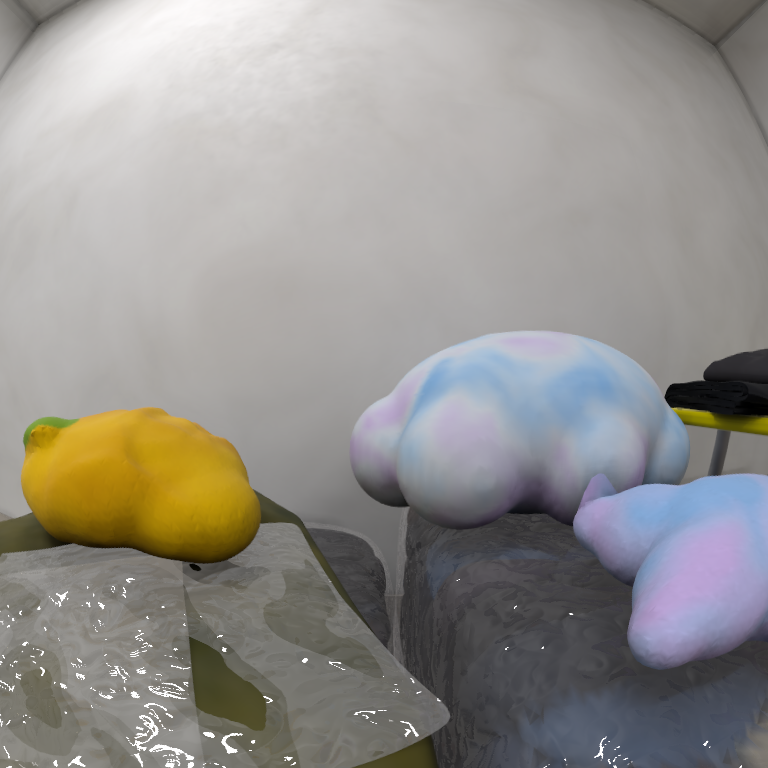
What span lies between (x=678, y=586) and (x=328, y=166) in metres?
0.844

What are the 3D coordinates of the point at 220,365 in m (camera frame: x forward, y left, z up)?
(0.676, 0.328, 0.037)

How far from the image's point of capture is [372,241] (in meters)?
0.688

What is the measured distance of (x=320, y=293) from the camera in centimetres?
68.4

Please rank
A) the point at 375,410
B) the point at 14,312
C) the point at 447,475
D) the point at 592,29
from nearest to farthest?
1. the point at 447,475
2. the point at 375,410
3. the point at 14,312
4. the point at 592,29

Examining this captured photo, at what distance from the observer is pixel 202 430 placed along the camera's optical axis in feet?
1.202

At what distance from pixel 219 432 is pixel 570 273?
82.2 centimetres

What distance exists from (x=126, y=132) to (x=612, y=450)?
49.41 inches

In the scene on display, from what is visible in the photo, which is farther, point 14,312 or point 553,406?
point 14,312

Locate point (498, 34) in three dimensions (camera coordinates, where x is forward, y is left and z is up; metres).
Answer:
(0.700, -0.351, 1.070)

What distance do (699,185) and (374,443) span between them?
1.304 meters

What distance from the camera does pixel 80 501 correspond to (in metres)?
0.196

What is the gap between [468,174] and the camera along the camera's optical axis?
696mm

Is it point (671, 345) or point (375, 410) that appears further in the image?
point (671, 345)

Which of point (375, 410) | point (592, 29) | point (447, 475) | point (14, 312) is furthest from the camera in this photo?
point (592, 29)

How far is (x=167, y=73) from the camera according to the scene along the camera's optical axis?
25.90 inches

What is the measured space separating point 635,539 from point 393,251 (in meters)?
0.644

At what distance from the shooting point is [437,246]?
2.277ft

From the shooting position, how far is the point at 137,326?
2.186 feet

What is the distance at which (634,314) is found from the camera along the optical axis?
28.18 inches

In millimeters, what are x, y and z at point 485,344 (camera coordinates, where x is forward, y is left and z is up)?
(376, -108, 42)

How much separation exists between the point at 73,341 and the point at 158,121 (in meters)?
0.623

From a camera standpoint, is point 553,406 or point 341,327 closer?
point 553,406
